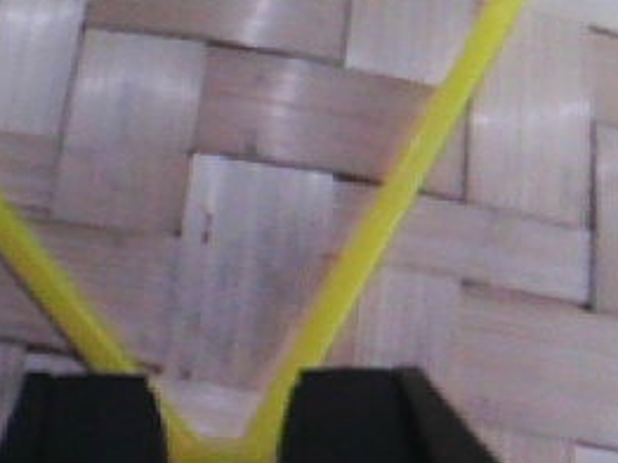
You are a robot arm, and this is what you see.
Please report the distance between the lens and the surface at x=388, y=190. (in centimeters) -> 14.9
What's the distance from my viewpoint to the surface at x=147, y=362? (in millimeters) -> 141
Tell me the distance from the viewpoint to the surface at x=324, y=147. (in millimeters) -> 148
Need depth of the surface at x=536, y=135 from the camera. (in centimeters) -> 15.5
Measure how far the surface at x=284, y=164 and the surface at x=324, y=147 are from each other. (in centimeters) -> 0.6
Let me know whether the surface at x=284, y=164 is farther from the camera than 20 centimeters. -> No.
